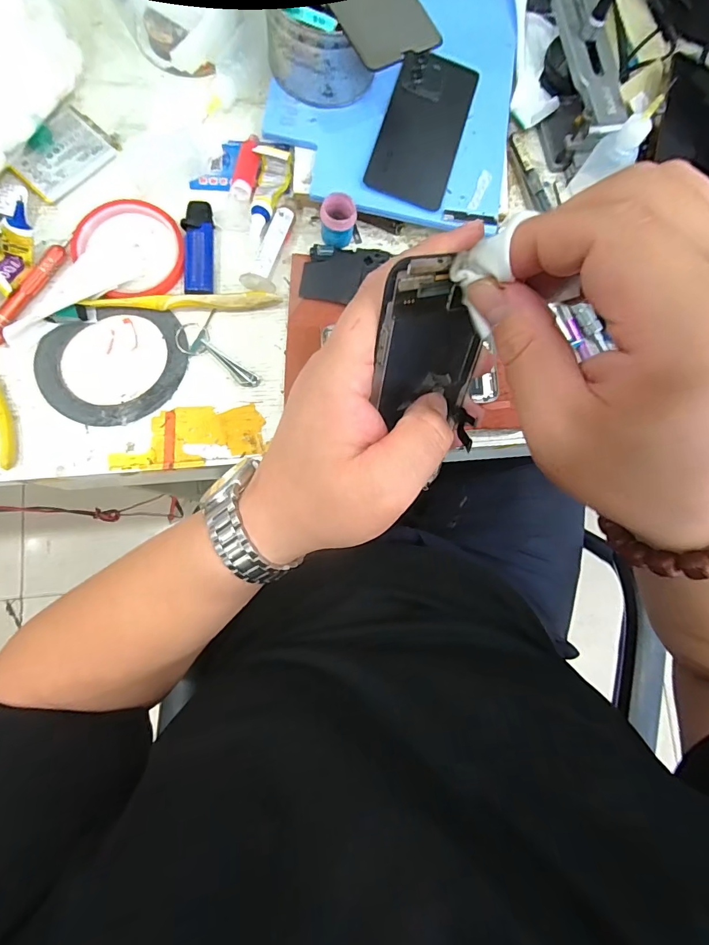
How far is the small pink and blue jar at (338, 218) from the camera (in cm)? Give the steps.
Edges: (338, 193), (338, 249)
True span across the line of sight ≈ 5.0 cm
Span in the image = 249 - 193 = 56 px
Focal length ≈ 420 px
Distance = focal length · true span / span in the image = 420 · 5.0 / 56 = 37.5 cm
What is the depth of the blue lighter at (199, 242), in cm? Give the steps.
Edges: (198, 200), (198, 294)
True span across the line of sight ≈ 8.1 cm
Span in the image = 294 - 200 = 94 px
Distance = focal length · true span / span in the image = 420 · 8.1 / 94 = 36.2 cm
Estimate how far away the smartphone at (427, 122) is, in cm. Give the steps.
Edges: (446, 59), (399, 201)
True span across the line of sight ≈ 13.7 cm
Span in the image = √((446 - 399)² + (201 - 59)²) = 150 px
Distance = focal length · true span / span in the image = 420 · 13.7 / 150 = 38.4 cm
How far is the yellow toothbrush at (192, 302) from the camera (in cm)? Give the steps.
Edges: (85, 307), (282, 296)
True span across the line of sight ≈ 16.6 cm
Span in the image = √((282 - 85)² + (307 - 296)²) = 197 px
Distance = focal length · true span / span in the image = 420 · 16.6 / 197 = 35.4 cm
